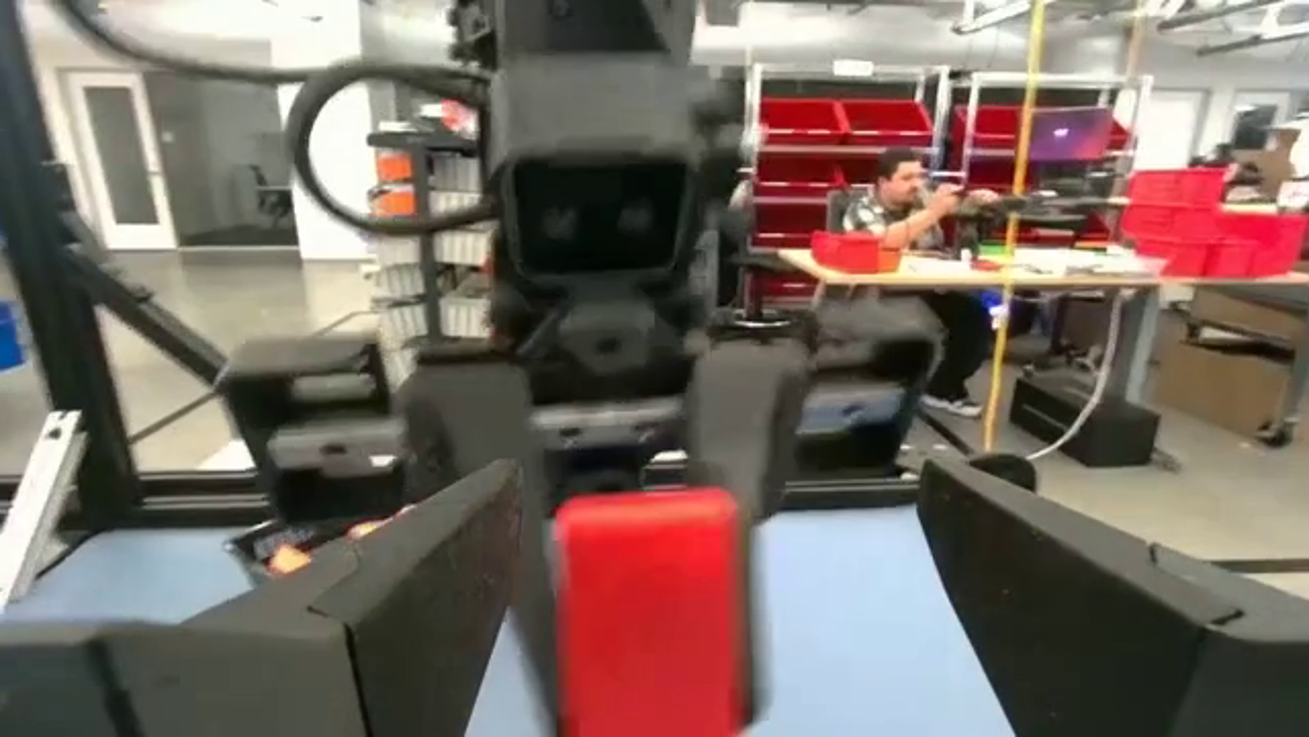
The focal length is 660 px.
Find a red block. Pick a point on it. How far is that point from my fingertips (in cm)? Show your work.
Where the fingertips would meet: pixel (722, 484), depth ≈ 10.9 cm
Red block: pixel (651, 570), depth ≈ 10.7 cm
Forward = object depth − fingertip depth = 10.7 − 10.9 = -0.2 cm
Right of the fingertips ≈ -1.2 cm
Down from the fingertips ≈ 1.4 cm
Straight-line distance = √(forward² + right² + down²) = √((-0.2)² + (-1.2)² + 1.4²) = 1.9 cm
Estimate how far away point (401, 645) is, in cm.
6.7
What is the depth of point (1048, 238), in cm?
324.0
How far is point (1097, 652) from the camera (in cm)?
6.8
